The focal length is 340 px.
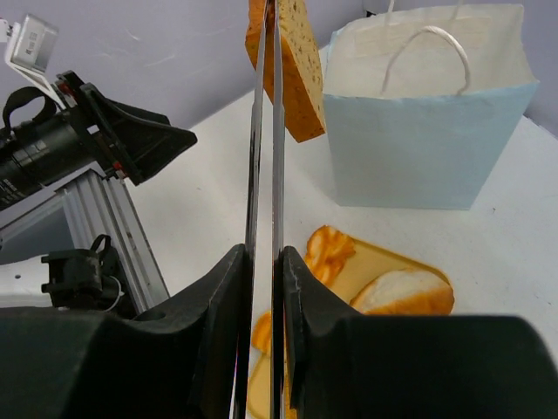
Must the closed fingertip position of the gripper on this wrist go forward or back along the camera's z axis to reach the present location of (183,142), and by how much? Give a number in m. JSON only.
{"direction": "forward", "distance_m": 0.223}

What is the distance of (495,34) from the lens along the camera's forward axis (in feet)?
1.292

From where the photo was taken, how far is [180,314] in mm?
74

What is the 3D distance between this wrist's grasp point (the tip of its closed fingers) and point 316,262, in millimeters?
392

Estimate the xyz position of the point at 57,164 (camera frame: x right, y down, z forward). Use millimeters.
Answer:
(-213, -48, 324)

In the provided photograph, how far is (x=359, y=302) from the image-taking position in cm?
46.6

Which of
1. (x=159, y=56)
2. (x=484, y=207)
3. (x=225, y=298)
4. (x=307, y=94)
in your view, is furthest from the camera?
(x=159, y=56)

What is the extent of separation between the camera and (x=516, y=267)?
500 millimetres

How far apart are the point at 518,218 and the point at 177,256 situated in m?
0.578

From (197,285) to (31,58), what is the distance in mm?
303

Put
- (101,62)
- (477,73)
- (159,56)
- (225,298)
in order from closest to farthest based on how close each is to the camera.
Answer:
(225,298), (477,73), (101,62), (159,56)

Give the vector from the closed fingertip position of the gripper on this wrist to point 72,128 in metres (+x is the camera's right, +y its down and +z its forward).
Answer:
(-0.186, -0.096, 0.165)

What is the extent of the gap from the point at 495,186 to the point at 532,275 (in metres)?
0.151

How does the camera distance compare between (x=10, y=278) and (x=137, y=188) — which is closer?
(x=10, y=278)

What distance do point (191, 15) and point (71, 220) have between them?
0.488 m

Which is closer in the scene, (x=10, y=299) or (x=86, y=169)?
(x=10, y=299)

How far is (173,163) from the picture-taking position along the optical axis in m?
0.734

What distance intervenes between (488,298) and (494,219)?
12.8cm

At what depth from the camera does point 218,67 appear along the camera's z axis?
73.1 centimetres

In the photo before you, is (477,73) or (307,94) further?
(477,73)

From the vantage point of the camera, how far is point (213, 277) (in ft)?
0.345

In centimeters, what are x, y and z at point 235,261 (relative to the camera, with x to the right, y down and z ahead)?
(-1.5, 1.6, 12.0)

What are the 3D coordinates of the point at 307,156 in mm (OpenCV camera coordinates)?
(54, -113, 666)

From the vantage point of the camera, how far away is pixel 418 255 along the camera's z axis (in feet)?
1.770

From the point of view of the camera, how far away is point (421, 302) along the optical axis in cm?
42.8

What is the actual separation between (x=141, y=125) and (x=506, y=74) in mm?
399

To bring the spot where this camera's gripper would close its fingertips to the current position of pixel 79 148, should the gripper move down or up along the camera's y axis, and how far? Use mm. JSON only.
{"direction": "up", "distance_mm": 80}
